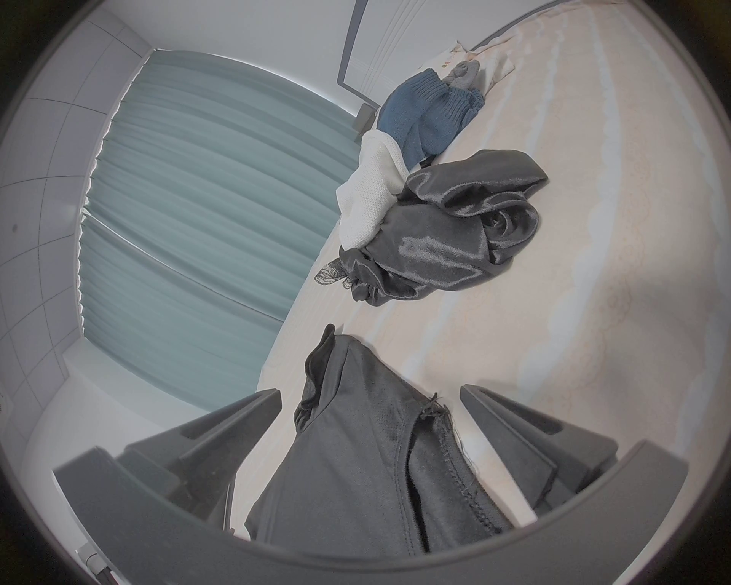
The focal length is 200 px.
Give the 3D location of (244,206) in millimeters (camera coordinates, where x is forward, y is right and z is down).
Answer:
(1240, -880, -633)

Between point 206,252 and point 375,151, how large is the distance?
1636 mm

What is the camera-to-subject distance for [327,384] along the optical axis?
24.8cm

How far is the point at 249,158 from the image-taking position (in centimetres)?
111.9

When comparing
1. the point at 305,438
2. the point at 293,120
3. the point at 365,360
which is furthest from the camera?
the point at 293,120

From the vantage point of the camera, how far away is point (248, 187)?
119.6cm

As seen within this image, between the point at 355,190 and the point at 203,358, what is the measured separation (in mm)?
2221

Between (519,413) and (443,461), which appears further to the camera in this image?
(443,461)

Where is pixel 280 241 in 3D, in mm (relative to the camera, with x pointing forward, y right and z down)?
(1410, -648, -389)

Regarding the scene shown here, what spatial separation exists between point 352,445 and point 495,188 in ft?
0.770

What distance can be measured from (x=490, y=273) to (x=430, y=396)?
0.090 meters

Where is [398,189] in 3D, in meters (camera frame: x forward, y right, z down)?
(0.227, 0.041, -0.129)

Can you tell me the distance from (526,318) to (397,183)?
0.692 ft

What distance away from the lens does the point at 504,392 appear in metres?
0.081

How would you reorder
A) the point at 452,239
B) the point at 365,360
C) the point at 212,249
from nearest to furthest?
the point at 452,239
the point at 365,360
the point at 212,249

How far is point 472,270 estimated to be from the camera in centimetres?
12.0

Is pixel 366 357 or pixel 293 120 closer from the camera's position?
pixel 366 357

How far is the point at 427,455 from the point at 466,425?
1.11 inches

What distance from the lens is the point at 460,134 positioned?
0.794ft

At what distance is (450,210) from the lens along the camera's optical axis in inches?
4.93

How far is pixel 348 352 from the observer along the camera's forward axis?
22.1 cm

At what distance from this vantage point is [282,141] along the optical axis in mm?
1144
